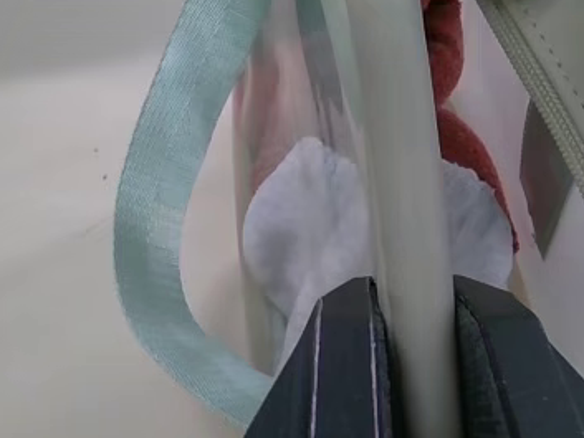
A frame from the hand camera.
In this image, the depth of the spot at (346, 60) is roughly 90 millimeters.
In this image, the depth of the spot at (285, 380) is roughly 67 millimeters.
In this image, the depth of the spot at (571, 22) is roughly 115 millimeters.
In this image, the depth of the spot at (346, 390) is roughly 64 millimeters.
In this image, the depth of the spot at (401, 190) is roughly 82 millimeters.
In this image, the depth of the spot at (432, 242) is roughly 79 millimeters.
